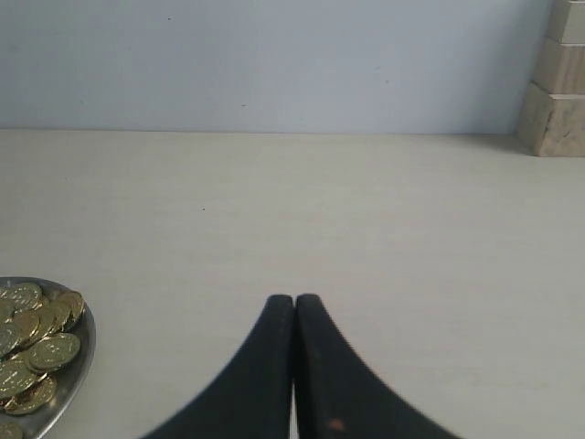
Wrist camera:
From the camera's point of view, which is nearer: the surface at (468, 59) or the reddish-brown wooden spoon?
Not in this picture.
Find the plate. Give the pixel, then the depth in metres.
(79, 366), 0.316 m
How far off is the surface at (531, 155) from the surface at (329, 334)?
0.615 m.
